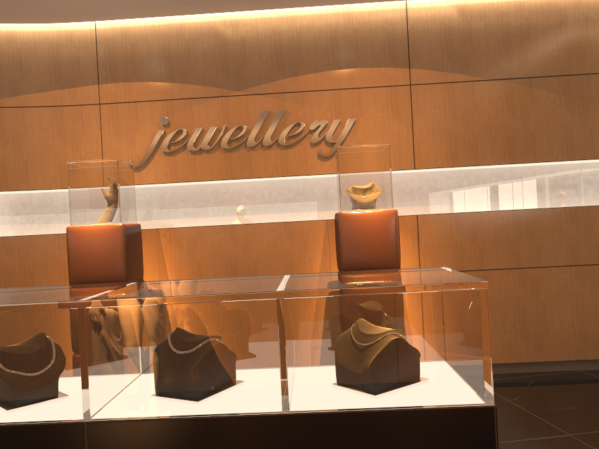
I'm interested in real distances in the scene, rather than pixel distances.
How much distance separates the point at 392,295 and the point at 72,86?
448cm

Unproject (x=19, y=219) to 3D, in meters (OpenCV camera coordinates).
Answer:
(-2.50, -0.04, 5.27)

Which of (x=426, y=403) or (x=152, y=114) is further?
(x=152, y=114)

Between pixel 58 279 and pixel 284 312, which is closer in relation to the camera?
pixel 284 312

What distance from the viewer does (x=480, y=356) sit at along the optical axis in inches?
70.7

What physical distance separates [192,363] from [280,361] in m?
0.27

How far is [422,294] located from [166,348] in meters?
0.80

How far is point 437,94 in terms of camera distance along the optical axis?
17.3ft

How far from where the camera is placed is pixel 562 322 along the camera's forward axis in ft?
17.2

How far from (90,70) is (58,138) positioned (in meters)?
0.68

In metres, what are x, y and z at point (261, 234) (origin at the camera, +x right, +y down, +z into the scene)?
(-0.34, 0.09, 5.30)

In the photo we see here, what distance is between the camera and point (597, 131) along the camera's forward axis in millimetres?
5231

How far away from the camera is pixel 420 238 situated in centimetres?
527

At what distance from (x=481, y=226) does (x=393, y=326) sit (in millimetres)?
3710

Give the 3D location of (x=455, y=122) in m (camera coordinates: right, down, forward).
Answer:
(1.37, -0.89, 5.26)

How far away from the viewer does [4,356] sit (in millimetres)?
1831

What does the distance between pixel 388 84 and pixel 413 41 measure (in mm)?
437

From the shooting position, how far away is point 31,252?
5.29m

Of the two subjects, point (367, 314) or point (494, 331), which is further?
point (494, 331)

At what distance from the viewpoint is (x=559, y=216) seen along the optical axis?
5242 mm

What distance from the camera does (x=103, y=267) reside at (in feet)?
14.8
